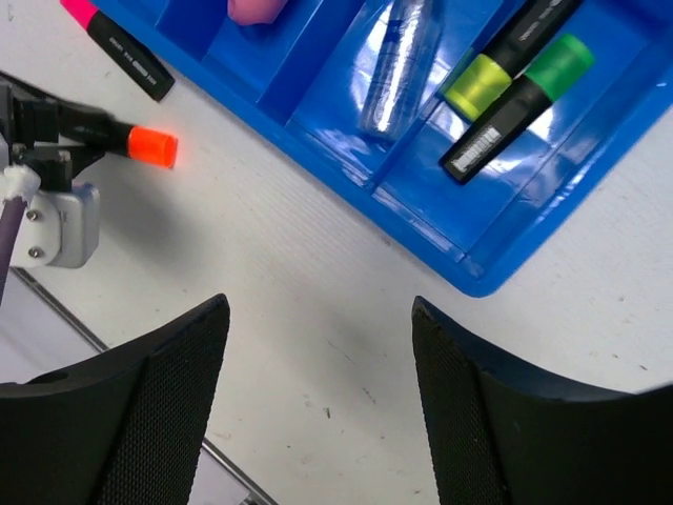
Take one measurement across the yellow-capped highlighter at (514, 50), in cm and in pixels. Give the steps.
Real size ≈ 2.7 cm
Edges: (496, 35), (529, 63)
Apparent size = sqrt((529 - 496)^2 + (63 - 35)^2) = 43 px
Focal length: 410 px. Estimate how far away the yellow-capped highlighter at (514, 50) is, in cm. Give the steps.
Distance from the camera = focal length * real size / apparent size = 410 * 2.7 / 43 = 25.7 cm
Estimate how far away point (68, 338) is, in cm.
39.0
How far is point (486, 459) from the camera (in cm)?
7.3
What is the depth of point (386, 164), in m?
0.25
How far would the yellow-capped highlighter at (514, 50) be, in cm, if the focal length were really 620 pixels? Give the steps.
Distance from the camera = focal length * real size / apparent size = 620 * 2.7 / 43 = 38.9 cm
